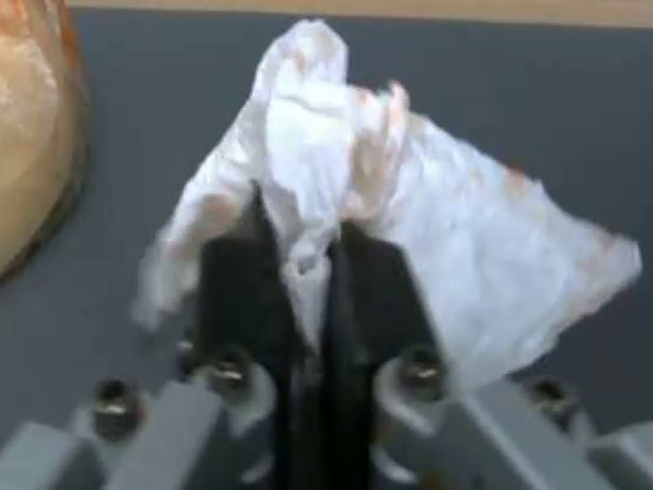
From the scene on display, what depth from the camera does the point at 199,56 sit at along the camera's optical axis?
19.8 centimetres

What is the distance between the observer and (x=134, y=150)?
0.533 feet

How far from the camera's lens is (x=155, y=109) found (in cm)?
17.6

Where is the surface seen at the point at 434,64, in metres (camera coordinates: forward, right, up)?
(0.193, 0.034, 0.044)

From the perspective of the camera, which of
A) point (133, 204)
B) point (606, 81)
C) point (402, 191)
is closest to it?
point (402, 191)

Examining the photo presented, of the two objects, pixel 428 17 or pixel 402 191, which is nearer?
pixel 402 191

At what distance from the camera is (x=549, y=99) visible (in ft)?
0.586

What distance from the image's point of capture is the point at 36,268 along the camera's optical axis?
13.2 centimetres

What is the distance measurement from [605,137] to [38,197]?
0.488 feet

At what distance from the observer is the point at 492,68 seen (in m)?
0.191

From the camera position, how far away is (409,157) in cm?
12.3

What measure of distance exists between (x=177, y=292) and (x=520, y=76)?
0.394ft

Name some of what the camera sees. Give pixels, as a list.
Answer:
- napkin (431, 209)

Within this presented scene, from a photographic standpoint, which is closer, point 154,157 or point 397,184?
point 397,184

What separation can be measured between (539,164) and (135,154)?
0.111 m

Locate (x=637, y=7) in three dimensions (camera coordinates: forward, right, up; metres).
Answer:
(0.216, 0.107, 0.062)

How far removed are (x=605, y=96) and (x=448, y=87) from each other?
0.142 feet

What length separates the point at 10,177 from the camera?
12.2 cm
